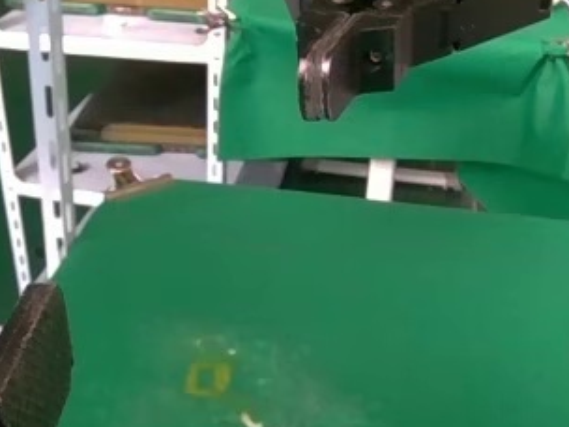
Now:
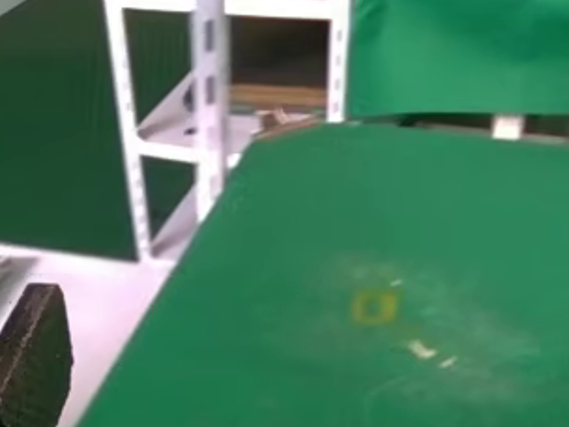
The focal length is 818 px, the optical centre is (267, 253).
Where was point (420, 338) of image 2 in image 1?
[249, 410]
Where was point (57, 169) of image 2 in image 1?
out of view
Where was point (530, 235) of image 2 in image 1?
[367, 298]
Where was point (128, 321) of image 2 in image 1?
out of view
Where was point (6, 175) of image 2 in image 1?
out of view
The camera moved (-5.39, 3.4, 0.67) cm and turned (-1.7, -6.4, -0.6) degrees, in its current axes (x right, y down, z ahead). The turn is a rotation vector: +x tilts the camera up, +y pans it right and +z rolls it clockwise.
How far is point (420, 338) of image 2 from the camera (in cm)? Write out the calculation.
Match in image 1: (249, 410)
Lens distortion: small
With the camera's turn undone = (249, 410) rotated by (1.7, 6.4, 0.6) degrees = (339, 386)
Shift in x = 339 - 420 = -81 px
Pixels from centre = 339 - 267 = 72 px
Depth = (focal length * move right - pixels from centre * move ahead) / shift = (818 * (-5.39) - 72 * 0.67) / (-81) = (-4409.02 - 48.24) / (-81) = -4457.26 / (-81) = 55.0 cm
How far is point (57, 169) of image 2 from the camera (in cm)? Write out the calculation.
Match in image 1: out of view, so can't triangulate
Depth ~ 221.5 cm
